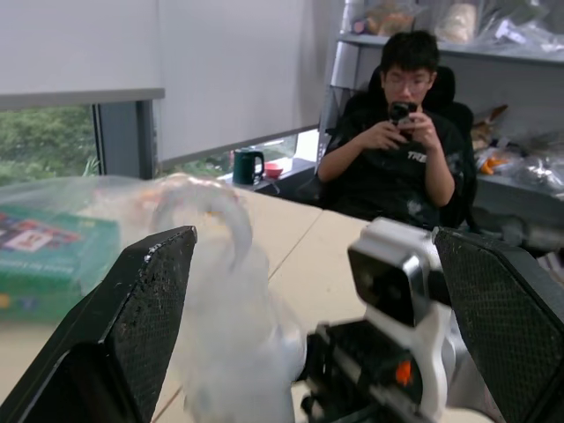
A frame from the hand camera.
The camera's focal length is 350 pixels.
<question>camera to point column 409, row 60 distance pls
A) 50.2 centimeters B) 107.7 centimeters C) 73.5 centimeters</question>
<answer>B</answer>
<question>camera to point column 23, row 282 distance pls
A) 33.7 centimeters B) 67.9 centimeters</question>
<answer>A</answer>
<question>camera to point column 20, row 100 distance pls
A) 32.4 centimeters B) 63.9 centimeters</question>
<answer>B</answer>
